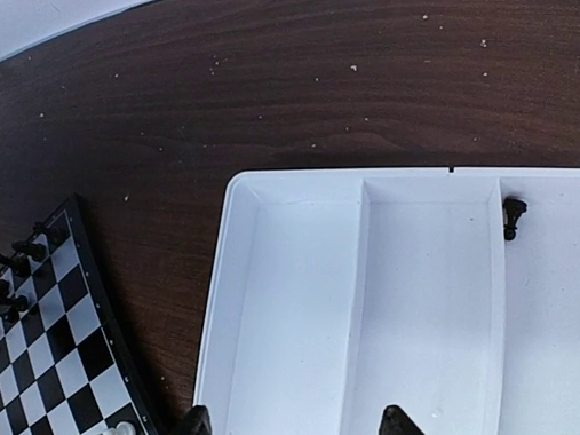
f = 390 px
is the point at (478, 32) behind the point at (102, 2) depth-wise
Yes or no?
no
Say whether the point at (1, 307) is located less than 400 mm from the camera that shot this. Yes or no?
yes
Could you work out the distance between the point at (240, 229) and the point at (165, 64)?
Approximately 239 mm.
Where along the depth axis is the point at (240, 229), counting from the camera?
It's roughly 249 mm from the lens.
